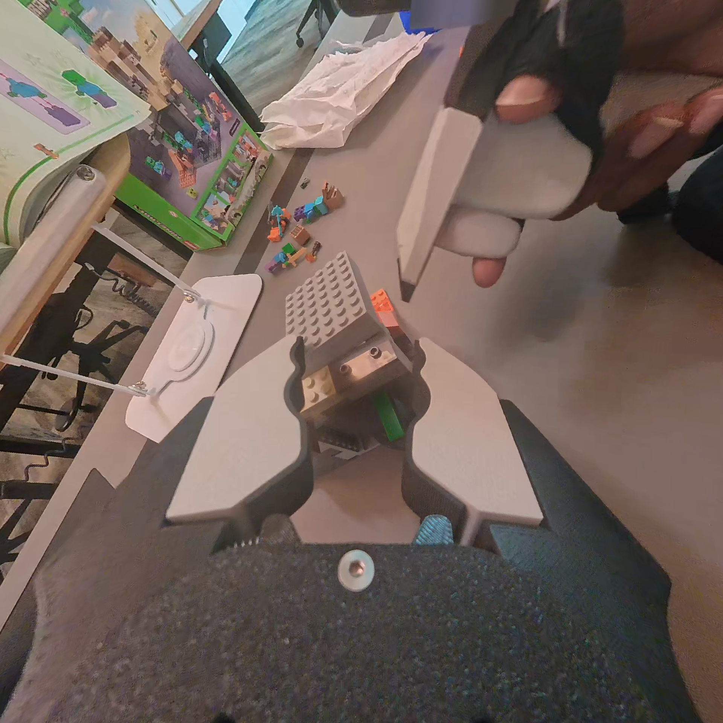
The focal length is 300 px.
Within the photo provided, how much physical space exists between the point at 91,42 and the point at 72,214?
9.21 inches

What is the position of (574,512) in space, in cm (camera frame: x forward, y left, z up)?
(6.2, -4.4, -3.1)

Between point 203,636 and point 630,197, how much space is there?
0.212 meters

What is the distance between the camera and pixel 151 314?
57.26 inches

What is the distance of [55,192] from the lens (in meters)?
0.248

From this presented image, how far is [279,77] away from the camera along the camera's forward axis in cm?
282.4

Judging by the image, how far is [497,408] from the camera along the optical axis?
0.291 ft

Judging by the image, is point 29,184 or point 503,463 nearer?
point 503,463

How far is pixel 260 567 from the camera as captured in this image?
4.9cm

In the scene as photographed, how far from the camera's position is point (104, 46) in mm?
333

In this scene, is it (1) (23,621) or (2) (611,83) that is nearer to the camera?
(2) (611,83)

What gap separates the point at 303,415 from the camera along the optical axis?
148mm

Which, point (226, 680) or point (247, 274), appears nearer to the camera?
point (226, 680)

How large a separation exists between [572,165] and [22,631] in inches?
24.37

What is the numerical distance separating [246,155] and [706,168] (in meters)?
0.523

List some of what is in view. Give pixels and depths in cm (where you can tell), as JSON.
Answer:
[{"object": "light grey studded plate", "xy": [327, 301], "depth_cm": 15.2}, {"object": "orange brick", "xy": [381, 305]}, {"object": "crumpled white paper bag", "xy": [344, 90], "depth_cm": 38.6}, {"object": "toy set box", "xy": [188, 156], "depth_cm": 40.8}, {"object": "grey table", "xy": [548, 391], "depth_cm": 18.4}, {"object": "open instruction booklet", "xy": [47, 98], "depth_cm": 24.4}]

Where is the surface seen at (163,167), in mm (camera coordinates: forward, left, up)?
(388, 254, 248)

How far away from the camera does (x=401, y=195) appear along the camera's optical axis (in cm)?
31.7
